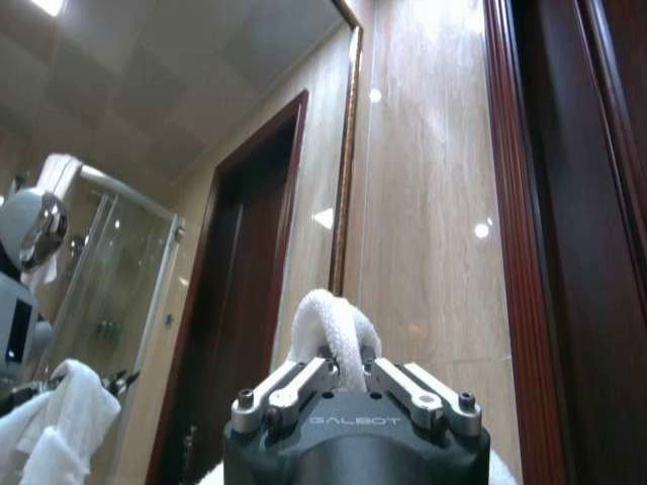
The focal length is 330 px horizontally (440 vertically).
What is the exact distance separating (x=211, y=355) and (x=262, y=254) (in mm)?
406

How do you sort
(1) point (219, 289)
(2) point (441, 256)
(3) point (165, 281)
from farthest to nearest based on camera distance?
(3) point (165, 281) > (1) point (219, 289) > (2) point (441, 256)

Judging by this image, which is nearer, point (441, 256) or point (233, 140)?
point (441, 256)

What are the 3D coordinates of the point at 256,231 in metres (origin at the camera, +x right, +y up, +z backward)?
(-0.324, 0.051, -1.489)

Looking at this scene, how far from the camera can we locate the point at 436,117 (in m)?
0.887

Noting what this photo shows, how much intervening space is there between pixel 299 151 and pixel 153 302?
115.2cm

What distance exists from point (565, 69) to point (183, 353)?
1.541 metres

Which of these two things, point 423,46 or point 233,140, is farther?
point 233,140

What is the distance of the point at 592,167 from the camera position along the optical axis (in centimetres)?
67.3

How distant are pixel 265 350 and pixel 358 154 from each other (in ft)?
1.875

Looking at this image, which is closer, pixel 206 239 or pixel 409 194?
pixel 409 194

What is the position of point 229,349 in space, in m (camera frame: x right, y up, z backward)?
(-0.400, -0.313, -1.341)

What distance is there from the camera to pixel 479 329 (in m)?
0.655

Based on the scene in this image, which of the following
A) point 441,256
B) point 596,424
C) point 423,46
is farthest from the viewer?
point 423,46

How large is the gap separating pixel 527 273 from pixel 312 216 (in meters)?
0.694

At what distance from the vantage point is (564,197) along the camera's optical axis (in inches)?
27.21

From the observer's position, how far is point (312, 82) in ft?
4.416

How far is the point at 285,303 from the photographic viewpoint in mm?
1095

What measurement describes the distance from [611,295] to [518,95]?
1.154ft

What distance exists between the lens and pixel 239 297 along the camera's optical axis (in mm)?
1417

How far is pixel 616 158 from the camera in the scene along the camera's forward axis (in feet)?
2.130

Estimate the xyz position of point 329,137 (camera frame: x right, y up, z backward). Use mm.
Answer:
(4, 300, -1203)

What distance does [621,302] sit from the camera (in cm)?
58.1
